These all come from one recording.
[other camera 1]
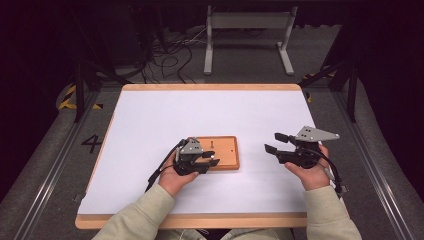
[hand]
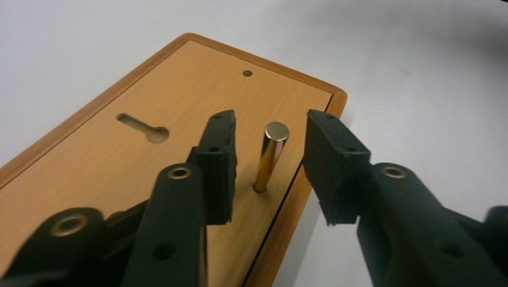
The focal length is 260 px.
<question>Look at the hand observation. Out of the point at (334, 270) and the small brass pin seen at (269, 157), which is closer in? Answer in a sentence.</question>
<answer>Measured from the camera, the closer of the point at (334, 270) and the small brass pin seen at (269, 157) is the small brass pin seen at (269, 157).</answer>
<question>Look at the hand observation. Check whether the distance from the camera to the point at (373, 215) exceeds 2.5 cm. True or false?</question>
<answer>true</answer>
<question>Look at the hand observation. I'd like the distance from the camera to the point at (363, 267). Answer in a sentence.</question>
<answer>From where the picture was taken, the point at (363, 267) is about 12.1 cm away.</answer>
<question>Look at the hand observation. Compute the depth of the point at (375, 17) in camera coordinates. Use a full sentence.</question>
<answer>The distance from the camera to the point at (375, 17) comes out to 27.5 cm.</answer>
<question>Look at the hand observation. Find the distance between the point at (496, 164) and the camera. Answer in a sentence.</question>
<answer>The point at (496, 164) appears at a camera distance of 16.8 cm.</answer>
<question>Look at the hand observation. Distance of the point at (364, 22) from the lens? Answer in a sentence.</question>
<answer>The distance between the lens and the point at (364, 22) is 26.6 cm.</answer>
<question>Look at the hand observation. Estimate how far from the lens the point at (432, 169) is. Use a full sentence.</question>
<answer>The distance from the camera to the point at (432, 169) comes out to 16.0 cm.</answer>
